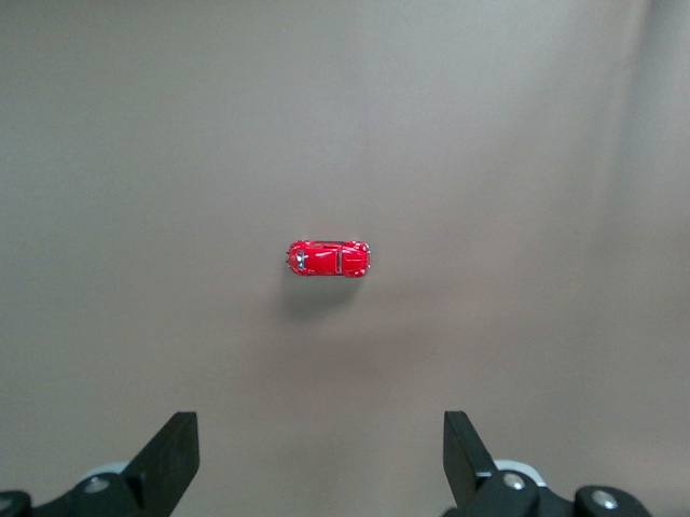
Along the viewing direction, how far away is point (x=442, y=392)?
Close to 23.8 in.
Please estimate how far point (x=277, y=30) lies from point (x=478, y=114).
About 10.8 in, straight-line.
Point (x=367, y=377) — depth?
Depth: 23.7 in.
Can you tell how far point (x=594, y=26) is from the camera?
Depth: 20.3 in.
